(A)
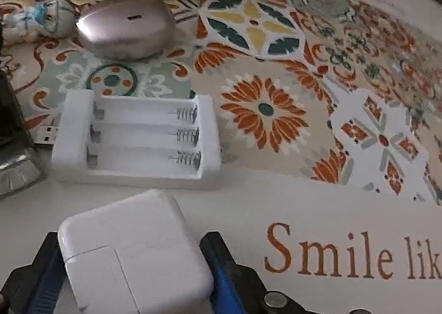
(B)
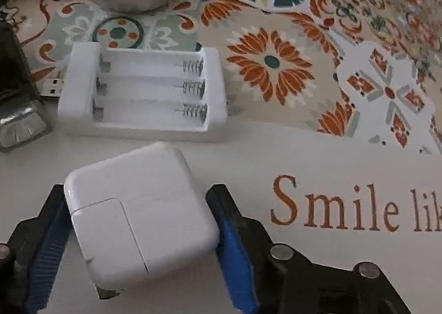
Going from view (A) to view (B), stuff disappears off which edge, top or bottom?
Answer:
Top.
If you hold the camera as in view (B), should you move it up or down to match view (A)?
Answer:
Up.
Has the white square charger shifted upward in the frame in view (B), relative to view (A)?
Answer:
Yes.
